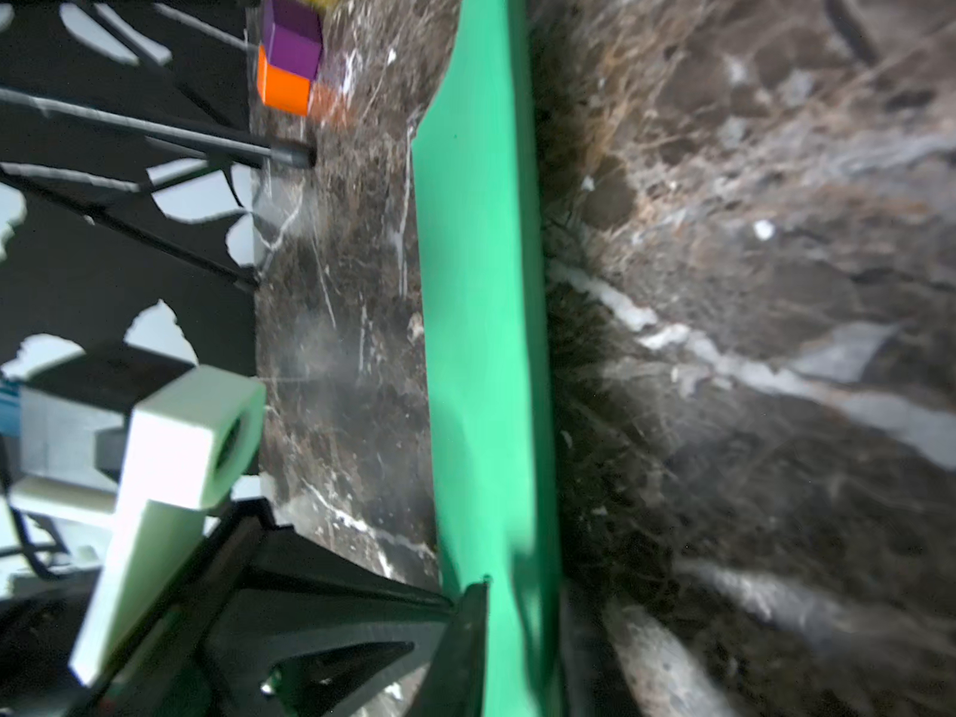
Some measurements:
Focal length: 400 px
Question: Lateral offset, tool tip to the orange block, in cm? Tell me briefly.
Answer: Maybe 17.0 cm to the left.

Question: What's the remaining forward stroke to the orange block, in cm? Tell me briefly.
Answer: That'd be 27.6 cm.

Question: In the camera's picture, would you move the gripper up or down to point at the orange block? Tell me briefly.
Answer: Needs to go up.

